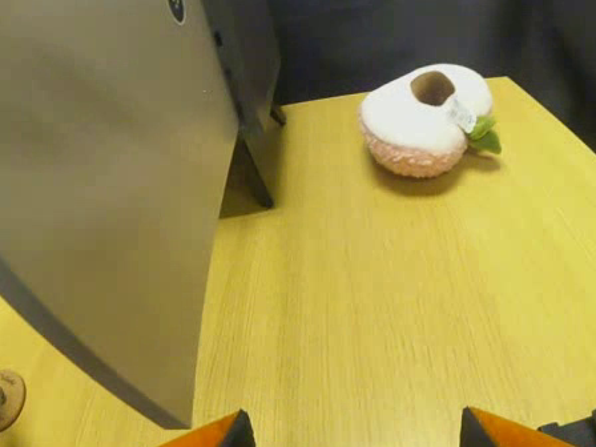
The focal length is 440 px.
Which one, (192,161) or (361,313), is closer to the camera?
(192,161)

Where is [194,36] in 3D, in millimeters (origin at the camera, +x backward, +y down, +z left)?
(-318, -176, 91)

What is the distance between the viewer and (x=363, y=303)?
37.5 centimetres

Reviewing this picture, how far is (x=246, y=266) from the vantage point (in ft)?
1.47

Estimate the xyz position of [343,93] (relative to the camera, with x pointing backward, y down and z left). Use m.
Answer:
(-0.834, -0.303, -0.089)

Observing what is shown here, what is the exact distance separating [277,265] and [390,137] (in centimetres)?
20.0

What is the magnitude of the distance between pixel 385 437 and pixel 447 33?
2.701 ft

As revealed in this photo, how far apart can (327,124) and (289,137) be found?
0.07 m

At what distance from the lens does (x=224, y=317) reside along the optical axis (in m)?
0.40

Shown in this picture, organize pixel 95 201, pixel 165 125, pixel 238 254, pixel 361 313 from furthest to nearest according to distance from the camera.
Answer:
pixel 238 254
pixel 361 313
pixel 165 125
pixel 95 201

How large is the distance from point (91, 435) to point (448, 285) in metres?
0.38

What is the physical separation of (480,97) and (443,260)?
243 millimetres

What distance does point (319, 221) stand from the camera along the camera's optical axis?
0.48m

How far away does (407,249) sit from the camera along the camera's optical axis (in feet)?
1.35

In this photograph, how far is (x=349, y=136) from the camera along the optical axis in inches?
23.96

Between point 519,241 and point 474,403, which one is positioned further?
point 519,241

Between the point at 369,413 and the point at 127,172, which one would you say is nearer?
the point at 127,172

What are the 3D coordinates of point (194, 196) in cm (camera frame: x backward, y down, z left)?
(-27.9, -2.1, 7.0)

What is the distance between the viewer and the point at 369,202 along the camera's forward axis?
482 millimetres

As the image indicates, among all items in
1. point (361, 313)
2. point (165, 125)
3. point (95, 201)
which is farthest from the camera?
point (361, 313)

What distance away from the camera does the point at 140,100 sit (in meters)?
0.22

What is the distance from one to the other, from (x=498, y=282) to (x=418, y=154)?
0.18 meters

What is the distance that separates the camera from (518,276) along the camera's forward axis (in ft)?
1.15
